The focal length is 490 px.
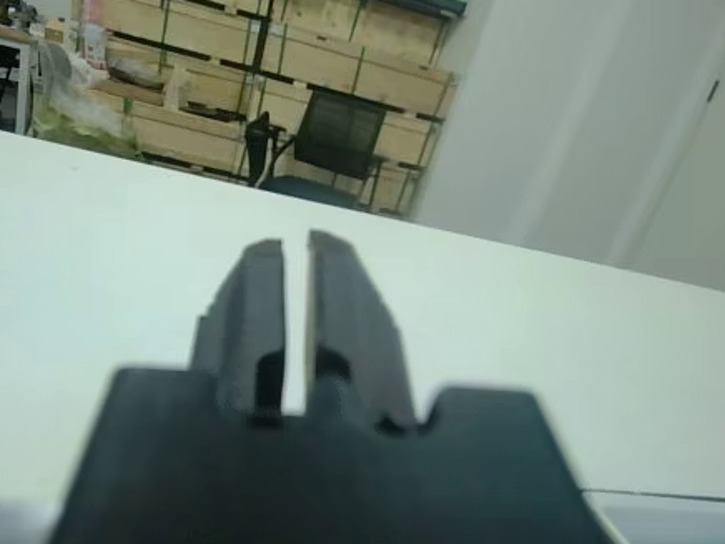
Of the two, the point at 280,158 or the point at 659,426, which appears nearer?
the point at 659,426

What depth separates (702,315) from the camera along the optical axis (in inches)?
27.91

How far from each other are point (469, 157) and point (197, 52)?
1623 mm

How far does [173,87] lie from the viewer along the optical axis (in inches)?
108.23

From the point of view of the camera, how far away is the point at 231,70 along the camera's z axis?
2.783 m

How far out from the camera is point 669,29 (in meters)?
2.293

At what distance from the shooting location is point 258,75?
2787 millimetres

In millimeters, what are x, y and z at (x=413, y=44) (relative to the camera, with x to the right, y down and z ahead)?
(281, -1297, 2899)

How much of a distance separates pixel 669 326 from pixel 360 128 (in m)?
2.130

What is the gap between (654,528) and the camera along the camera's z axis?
0.228 metres

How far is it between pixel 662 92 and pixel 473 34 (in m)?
0.873

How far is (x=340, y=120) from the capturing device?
99.76 inches

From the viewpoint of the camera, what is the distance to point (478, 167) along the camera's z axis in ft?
8.520

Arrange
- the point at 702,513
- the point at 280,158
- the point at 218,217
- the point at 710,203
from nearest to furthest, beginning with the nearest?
the point at 702,513 → the point at 218,217 → the point at 710,203 → the point at 280,158

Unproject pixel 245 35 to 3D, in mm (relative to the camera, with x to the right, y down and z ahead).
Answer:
(-658, -1327, 2733)

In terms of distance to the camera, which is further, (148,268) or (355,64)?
(355,64)

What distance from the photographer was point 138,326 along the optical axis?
27.1cm

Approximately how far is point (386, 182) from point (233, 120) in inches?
38.45

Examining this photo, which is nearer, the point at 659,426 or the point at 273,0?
the point at 659,426

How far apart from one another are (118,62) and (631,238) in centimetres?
287.2

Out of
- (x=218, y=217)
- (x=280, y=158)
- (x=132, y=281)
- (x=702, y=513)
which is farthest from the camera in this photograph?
(x=280, y=158)

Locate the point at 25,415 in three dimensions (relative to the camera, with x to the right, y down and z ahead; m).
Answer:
(-0.138, 0.059, 0.184)

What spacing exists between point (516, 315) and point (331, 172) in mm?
2390
